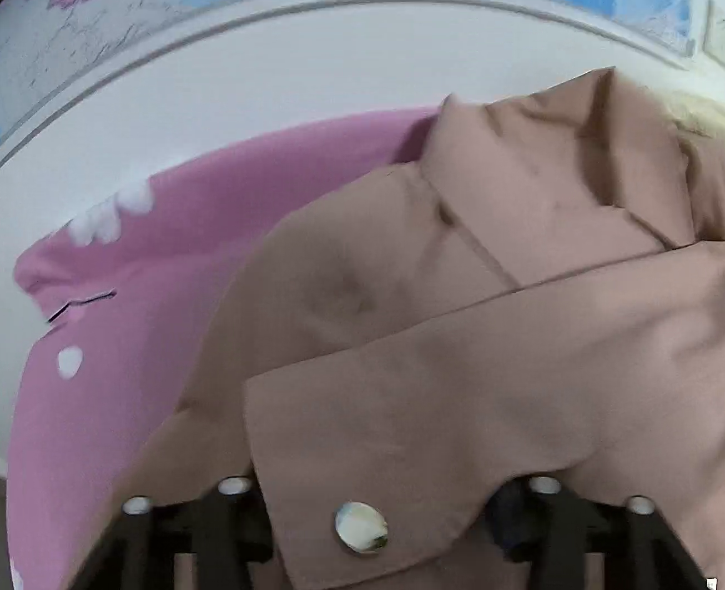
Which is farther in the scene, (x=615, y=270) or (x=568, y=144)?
(x=568, y=144)

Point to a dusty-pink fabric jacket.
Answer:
(499, 341)

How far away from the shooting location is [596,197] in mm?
198

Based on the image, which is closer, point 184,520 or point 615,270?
point 184,520

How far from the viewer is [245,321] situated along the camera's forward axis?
0.14 m

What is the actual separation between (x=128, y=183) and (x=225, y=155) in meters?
0.09

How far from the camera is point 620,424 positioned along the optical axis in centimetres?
9.7

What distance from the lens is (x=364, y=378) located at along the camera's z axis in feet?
0.38

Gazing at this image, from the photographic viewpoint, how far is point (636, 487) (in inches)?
3.21

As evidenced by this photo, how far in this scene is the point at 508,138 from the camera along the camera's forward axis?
219 millimetres

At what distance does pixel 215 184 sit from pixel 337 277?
150mm

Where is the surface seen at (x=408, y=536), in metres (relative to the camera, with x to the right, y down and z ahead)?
(0.012, 0.069, 0.080)

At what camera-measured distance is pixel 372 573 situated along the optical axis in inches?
2.89

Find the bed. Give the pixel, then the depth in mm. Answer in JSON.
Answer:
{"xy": [127, 308], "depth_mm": 203}

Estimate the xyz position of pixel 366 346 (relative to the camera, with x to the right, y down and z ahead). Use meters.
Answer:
(0.001, 0.019, 0.127)

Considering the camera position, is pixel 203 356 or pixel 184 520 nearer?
pixel 184 520

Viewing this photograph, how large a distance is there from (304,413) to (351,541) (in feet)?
0.15

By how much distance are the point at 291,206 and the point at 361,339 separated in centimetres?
15.5

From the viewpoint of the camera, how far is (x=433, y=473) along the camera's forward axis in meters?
0.09
